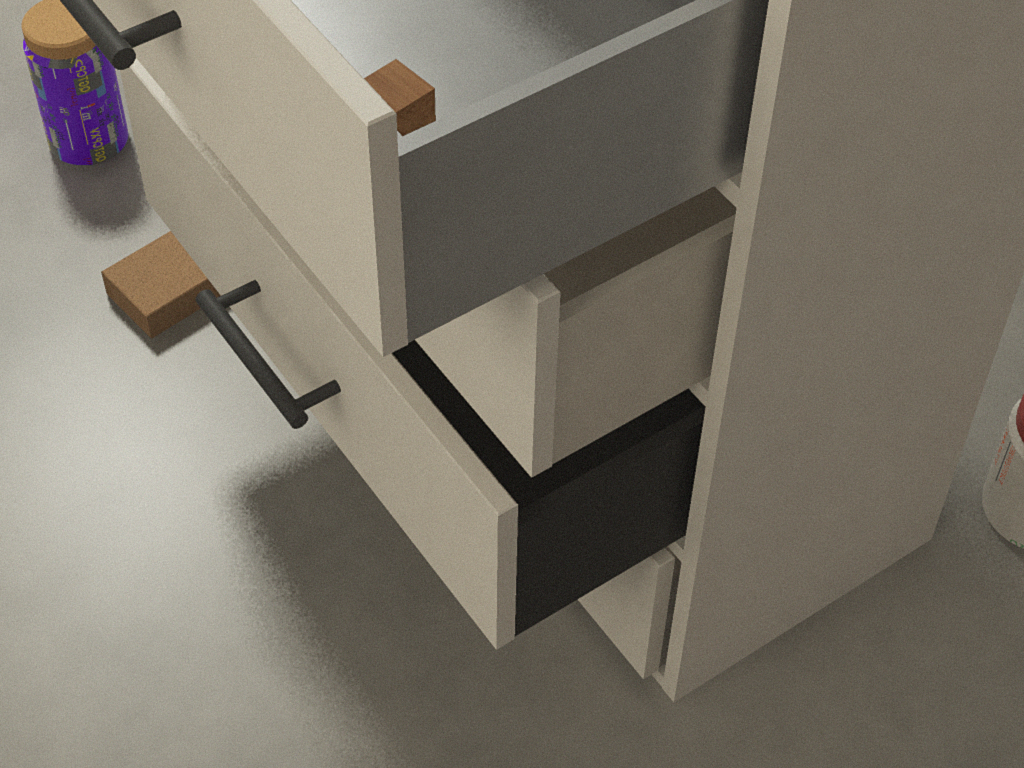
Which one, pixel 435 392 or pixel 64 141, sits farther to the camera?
pixel 64 141

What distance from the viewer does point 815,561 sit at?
114.3 cm

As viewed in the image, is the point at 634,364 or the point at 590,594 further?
the point at 590,594

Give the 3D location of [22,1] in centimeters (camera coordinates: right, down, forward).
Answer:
(-41.5, -32.4, 156.8)

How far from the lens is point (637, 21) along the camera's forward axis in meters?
0.88

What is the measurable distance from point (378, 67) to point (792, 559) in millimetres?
431

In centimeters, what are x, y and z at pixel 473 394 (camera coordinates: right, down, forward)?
(-1.9, 0.5, 91.1)

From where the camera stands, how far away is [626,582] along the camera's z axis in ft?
3.63

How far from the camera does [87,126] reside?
1.41 m

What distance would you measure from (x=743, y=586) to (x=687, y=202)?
24.2cm

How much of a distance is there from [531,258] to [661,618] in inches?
15.65

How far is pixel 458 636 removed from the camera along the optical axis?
3.908 ft

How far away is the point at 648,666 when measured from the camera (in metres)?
1.15

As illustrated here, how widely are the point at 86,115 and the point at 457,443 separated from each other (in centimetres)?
60.6

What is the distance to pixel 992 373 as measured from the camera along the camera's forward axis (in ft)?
4.37

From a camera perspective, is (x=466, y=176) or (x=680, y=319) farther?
(x=680, y=319)

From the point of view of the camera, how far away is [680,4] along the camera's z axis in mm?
864
